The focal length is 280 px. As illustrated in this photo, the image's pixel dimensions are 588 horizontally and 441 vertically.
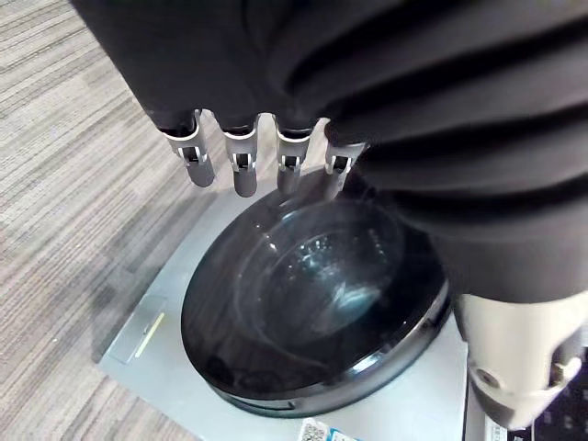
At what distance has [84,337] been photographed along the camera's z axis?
54.9 centimetres

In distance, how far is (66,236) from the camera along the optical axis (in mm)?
536

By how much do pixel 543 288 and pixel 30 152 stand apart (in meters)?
0.717

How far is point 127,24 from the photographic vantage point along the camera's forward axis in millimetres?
65

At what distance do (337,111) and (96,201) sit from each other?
2.186 feet

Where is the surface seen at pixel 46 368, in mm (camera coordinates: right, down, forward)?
(-466, 254, 502)

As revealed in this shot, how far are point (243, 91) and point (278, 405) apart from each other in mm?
281

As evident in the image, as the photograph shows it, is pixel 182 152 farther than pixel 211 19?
Yes

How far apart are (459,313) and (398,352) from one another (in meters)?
0.156

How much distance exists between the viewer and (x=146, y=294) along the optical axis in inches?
22.99

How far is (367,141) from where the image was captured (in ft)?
0.232

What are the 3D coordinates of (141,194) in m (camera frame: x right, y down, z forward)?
(-0.371, -0.082, 0.645)

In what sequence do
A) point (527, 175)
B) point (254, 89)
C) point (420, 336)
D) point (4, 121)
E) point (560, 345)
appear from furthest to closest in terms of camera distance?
point (4, 121) > point (420, 336) > point (560, 345) > point (254, 89) > point (527, 175)

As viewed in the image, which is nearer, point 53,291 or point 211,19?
point 211,19

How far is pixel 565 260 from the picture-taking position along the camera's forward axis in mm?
74

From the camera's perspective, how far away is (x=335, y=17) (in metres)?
0.053

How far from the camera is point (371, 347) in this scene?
251 millimetres

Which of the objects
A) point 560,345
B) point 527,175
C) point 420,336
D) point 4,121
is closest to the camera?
point 527,175

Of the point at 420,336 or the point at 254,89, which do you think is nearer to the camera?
the point at 254,89

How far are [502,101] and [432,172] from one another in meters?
0.018

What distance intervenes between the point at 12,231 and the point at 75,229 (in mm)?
91

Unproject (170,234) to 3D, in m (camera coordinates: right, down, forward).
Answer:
(-0.330, 0.013, 0.696)

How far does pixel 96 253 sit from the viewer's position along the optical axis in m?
0.571
